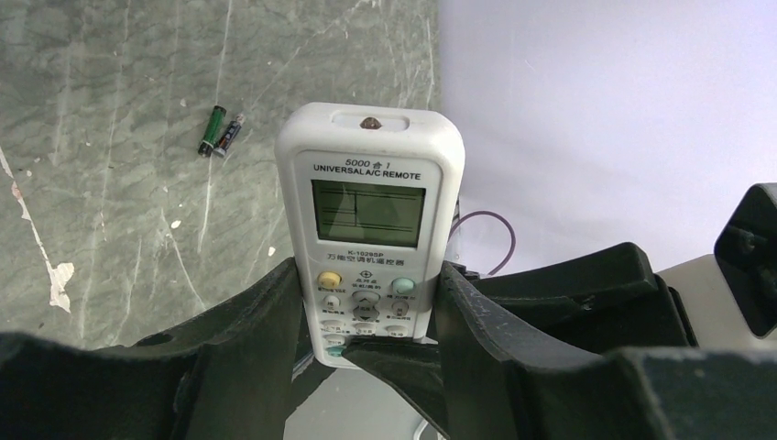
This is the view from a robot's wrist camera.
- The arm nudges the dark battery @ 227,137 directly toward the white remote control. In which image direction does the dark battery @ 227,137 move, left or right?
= right
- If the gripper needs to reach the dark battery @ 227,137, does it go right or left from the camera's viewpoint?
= left
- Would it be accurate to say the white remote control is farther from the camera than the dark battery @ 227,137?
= no
